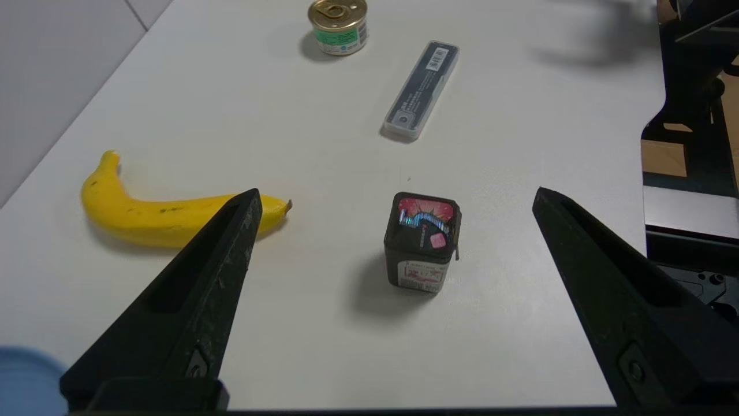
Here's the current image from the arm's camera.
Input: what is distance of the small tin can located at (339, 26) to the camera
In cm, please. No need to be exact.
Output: 39 cm
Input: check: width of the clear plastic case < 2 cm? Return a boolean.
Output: false
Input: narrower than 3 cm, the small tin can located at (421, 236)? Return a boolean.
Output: false
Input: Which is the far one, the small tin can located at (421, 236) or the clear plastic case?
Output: the clear plastic case
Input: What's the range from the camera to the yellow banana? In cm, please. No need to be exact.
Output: 31 cm
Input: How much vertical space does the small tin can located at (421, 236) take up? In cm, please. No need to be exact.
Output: 8 cm
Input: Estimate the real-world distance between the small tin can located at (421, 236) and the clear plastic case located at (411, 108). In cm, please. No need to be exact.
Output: 17 cm
